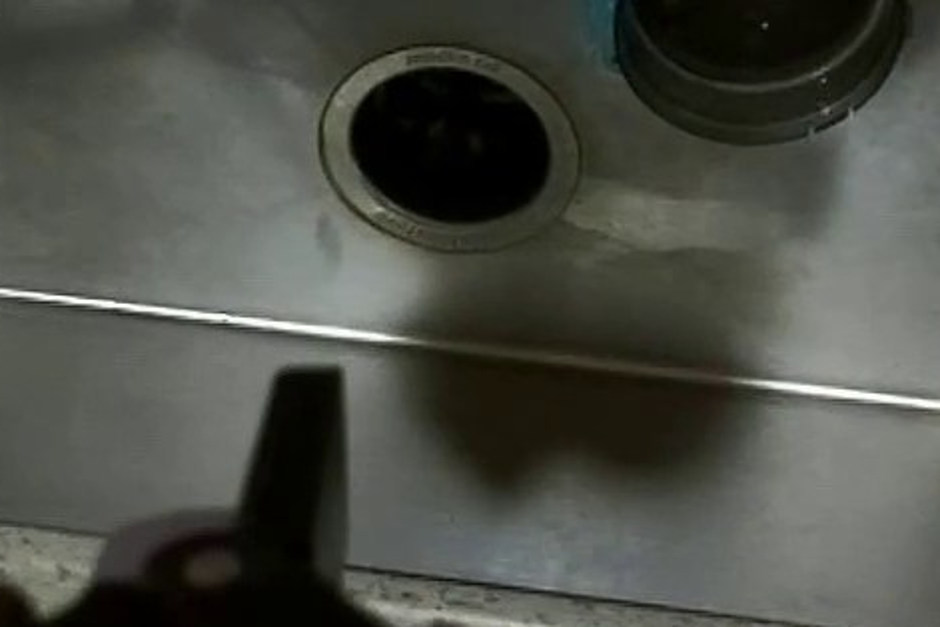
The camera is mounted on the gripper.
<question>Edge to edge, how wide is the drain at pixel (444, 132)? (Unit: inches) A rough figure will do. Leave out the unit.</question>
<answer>4</answer>
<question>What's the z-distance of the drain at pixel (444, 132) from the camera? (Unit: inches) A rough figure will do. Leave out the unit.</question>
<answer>25</answer>
